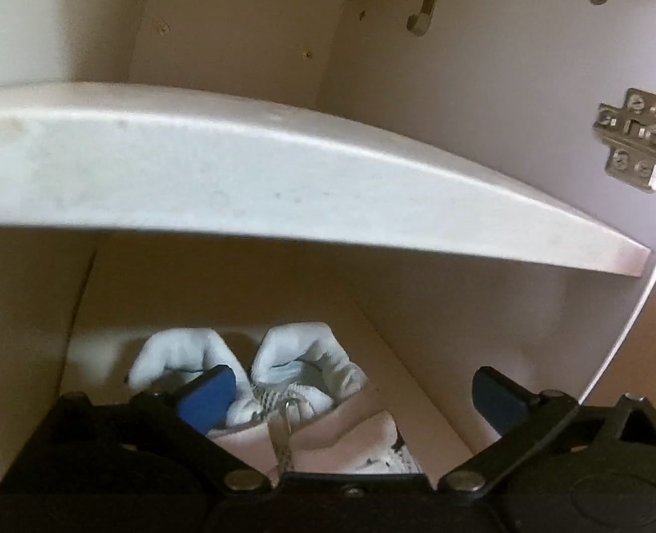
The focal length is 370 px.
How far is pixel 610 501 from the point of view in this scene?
0.129 ft

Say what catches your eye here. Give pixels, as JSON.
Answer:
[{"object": "white shelf board", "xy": [253, 181]}, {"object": "metal hinge", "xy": [640, 136]}]

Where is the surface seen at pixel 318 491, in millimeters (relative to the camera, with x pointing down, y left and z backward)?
(37, 2, -54)

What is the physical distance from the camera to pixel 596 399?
0.726 ft

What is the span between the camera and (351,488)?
0.06 meters

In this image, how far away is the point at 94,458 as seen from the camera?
54 mm

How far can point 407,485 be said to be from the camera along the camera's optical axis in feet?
0.18

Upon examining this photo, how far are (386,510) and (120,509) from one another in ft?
0.14

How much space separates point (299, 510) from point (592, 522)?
0.05 metres

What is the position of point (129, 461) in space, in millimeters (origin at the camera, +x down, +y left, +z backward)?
(36, 38, -56)

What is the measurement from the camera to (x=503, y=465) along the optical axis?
0.191ft

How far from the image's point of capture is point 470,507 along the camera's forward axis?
48 millimetres

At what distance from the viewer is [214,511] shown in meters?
0.05
